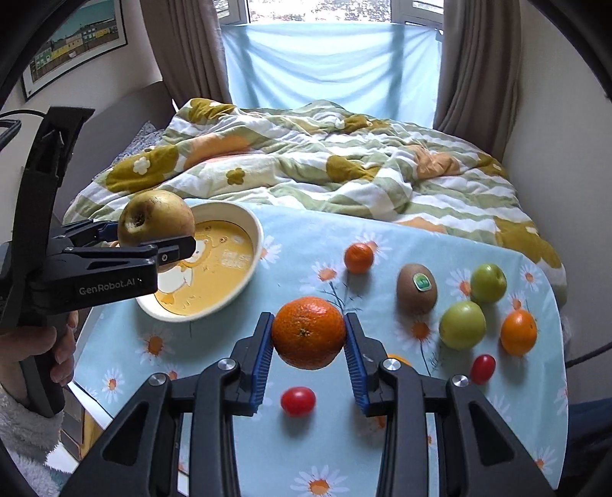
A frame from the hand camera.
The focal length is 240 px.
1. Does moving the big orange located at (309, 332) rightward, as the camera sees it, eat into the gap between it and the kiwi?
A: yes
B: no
A
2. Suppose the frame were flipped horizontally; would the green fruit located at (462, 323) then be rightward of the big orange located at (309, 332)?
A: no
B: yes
A
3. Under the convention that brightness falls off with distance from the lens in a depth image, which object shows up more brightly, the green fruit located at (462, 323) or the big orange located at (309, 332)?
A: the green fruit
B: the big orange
B
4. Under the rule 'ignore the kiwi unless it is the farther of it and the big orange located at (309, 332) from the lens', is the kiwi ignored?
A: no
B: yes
A
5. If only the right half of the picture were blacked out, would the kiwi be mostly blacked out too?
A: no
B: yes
B
